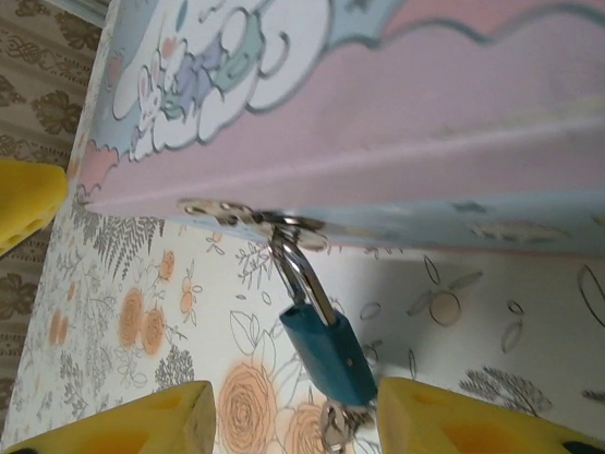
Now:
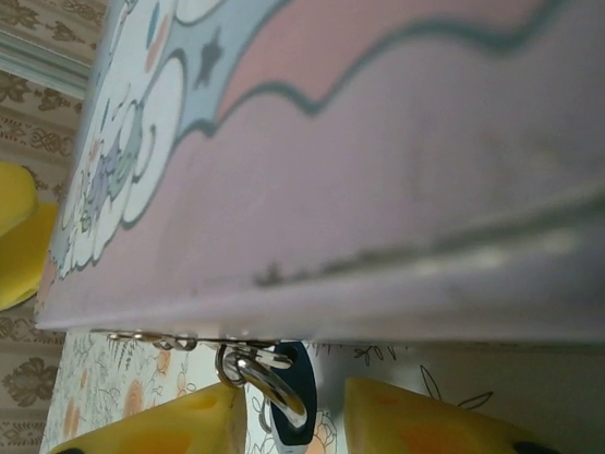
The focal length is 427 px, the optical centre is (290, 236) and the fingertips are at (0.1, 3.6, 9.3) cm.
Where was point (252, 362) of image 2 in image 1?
[294, 247]
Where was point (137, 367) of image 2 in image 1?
[136, 276]
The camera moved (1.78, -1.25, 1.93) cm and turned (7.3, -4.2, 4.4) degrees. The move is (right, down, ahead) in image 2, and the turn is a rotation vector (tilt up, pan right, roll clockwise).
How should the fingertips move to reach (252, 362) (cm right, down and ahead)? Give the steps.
Match in image 1: (294, 247)
Lens distortion: small
With the camera's turn undone = (294, 247) rotated by (-7.3, 4.2, -4.4) degrees = (329, 300)
Disparity in x = 329 − 252 = 77 px
Pixels from centre = 329 − 290 = 39 px
Depth = (focal length × move right − pixels from centre × move ahead) ÷ disparity = (427 × 1.78 − 39 × 1.93) ÷ 77 = (760.06 − 75.27) ÷ 77 = 684.79 ÷ 77 = 8.9 cm
Right of the camera = (x − centre x) × depth ÷ focal length = (252 − 290) × 8.9 ÷ 427 = -0.8 cm
Down from the camera = (y − centre y) × depth ÷ focal length = (362 − 236) × 8.9 ÷ 427 = 2.6 cm
Offset = (right, down, depth) − fingertips = (-0.8, 2.6, 8.9) − (0.1, 3.6, 9.3) = (-0.9, -1.0, -0.4) cm
Between the fingers? maybe
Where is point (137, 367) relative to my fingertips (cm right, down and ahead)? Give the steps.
Match in image 1: (136, 276)
Lens distortion: small
With the camera's turn undone = (136, 276) rotated by (-7.3, 4.2, -4.4) degrees = (173, 341)
Disparity in x = 173 − 137 = 36 px
Pixels from centre = 173 − 290 = -117 px
Depth = (focal length × move right − pixels from centre × move ahead) ÷ disparity = (427 × 1.78 − (-117) × 1.93) ÷ 36 = (760.06 − (-225.81)) ÷ 36 = 985.87 ÷ 36 = 27.4 cm
Right of the camera = (x − centre x) × depth ÷ focal length = (137 − 290) × 27.4 ÷ 427 = -9.8 cm
Down from the camera = (y − centre y) × depth ÷ focal length = (367 − 236) × 27.4 ÷ 427 = 8.4 cm
Offset = (right, down, depth) − fingertips = (-9.8, 8.4, 27.4) − (0.1, 3.6, 9.3) = (-9.9, 4.8, 18.1) cm
Between the fingers? no
